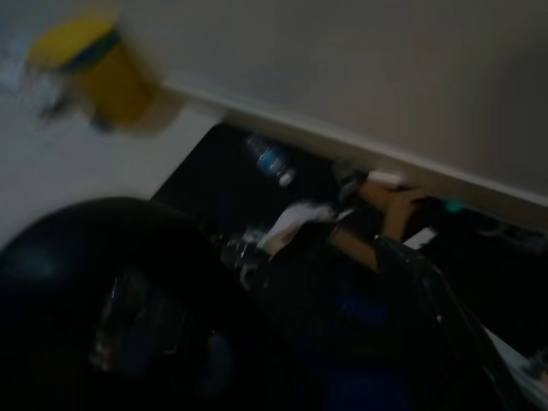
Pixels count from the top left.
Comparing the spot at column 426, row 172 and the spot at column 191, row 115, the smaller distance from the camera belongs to the spot at column 426, row 172.
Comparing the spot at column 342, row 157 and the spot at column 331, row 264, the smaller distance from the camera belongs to the spot at column 331, row 264.
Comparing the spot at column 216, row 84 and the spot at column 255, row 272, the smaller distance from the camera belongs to the spot at column 255, row 272.
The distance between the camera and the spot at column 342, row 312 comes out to 69.8 cm.
